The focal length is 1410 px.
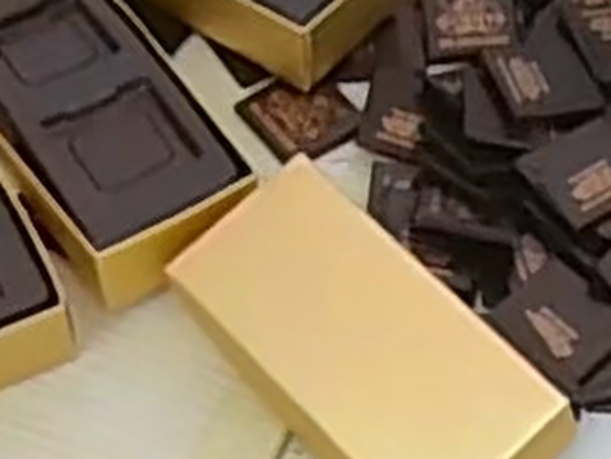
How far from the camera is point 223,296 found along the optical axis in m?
0.395

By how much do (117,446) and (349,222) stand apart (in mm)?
95

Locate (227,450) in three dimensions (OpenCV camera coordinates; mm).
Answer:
(-23, 64, 408)

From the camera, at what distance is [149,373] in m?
0.424

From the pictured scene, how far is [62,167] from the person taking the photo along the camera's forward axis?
42.7 centimetres

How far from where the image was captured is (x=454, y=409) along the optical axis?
1.213 feet

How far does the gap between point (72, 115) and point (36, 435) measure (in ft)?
0.321

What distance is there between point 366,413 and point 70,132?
0.133 meters

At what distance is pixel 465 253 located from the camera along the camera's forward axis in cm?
44.2

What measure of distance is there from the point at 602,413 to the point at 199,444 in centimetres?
12.2

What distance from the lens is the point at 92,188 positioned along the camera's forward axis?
42.5cm

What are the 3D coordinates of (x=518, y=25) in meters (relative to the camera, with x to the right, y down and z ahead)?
(0.075, -0.072, 0.499)

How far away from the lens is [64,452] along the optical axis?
412mm

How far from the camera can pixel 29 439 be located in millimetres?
415

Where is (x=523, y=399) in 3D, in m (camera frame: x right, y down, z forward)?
(0.058, 0.045, 0.368)

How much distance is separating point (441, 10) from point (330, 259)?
0.153m

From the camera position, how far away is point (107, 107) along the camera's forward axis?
439 millimetres
